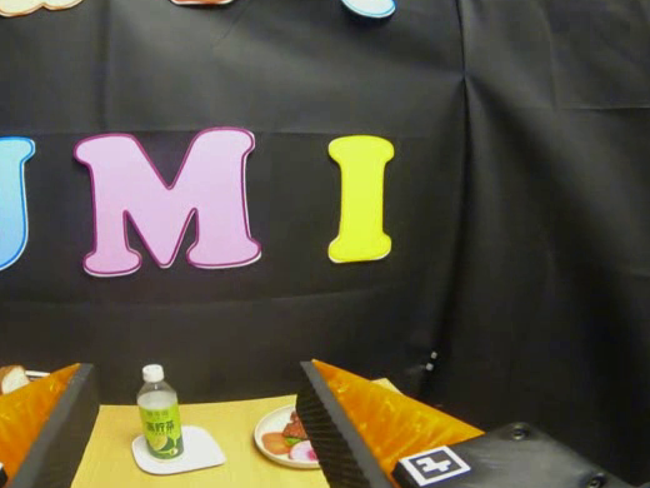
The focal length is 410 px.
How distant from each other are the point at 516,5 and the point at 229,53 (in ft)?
2.744

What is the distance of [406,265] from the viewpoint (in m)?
1.025

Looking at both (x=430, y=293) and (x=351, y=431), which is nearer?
(x=351, y=431)

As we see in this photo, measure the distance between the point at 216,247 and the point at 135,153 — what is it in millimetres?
281

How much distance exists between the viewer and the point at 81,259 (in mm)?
733

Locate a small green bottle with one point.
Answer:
(159, 413)

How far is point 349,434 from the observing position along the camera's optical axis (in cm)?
9.9

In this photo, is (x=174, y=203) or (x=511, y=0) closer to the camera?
(x=174, y=203)

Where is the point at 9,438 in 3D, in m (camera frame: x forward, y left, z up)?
(0.071, 0.074, -0.062)

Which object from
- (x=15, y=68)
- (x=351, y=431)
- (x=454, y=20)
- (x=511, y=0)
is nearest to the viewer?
(x=351, y=431)

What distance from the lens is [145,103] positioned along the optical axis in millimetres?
732

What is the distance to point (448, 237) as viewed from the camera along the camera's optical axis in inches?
42.11

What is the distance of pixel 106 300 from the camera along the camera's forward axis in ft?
2.506

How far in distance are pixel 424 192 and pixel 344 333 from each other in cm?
43.9

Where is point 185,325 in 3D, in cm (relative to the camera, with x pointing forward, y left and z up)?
(83.3, 29.0, -20.8)

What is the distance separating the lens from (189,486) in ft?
1.622

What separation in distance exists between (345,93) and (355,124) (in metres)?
0.087

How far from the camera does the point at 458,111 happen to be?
1.036 metres

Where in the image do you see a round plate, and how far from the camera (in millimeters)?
(280,437), 635 millimeters
